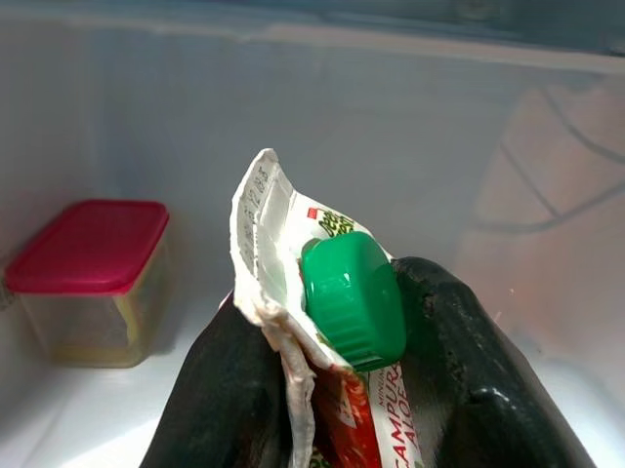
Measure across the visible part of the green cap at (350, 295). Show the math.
Actual span ≈ 2.6 cm
Opposite edges: (334, 238), (372, 369)
Apparent span = √((372 - 334)² + (369 - 238)²) = 136 px
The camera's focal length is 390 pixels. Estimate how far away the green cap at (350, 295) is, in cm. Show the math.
Depth = focal length · actual span / apparent span = 390 · 2.6 / 136 = 7.5 cm
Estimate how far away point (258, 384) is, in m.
0.057
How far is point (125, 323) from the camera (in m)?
0.203
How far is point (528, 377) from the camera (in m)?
0.059
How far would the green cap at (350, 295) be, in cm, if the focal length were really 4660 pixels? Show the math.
Depth = focal length · actual span / apparent span = 4660 · 2.6 / 136 = 89.1 cm
